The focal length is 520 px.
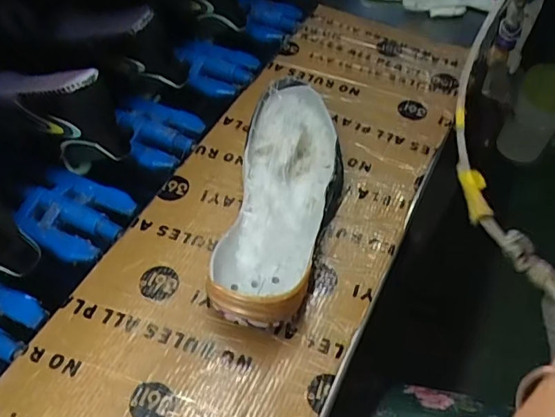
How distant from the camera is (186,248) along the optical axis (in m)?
0.476

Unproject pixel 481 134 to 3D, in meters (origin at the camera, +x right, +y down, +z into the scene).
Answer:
(0.305, -0.111, 0.773)

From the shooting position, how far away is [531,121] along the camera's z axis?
69.2cm

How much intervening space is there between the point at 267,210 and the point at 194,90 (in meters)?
0.285

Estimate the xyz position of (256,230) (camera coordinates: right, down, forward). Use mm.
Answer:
(-19, 19, 455)

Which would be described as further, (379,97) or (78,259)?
(379,97)

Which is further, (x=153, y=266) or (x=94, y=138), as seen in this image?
(x=94, y=138)

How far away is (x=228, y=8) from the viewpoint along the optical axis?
2.243 ft

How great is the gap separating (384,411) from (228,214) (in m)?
0.250

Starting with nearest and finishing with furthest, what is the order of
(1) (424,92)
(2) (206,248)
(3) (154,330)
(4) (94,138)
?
(3) (154,330) → (2) (206,248) → (4) (94,138) → (1) (424,92)

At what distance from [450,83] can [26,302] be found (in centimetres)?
52.9

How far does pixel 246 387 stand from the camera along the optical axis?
40.0 cm

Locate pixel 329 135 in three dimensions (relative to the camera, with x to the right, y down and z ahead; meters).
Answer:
(0.052, -0.073, 0.515)

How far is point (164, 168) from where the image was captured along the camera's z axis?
589mm

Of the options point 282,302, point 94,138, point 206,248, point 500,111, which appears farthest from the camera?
point 500,111

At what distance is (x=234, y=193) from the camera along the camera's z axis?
0.514m

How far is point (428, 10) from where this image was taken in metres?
0.709

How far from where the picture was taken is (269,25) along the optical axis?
2.412ft

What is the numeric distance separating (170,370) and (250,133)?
234 mm

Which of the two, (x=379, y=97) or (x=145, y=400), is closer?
(x=145, y=400)

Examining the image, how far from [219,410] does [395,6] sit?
0.618 metres

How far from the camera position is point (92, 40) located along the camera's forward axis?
0.595 meters
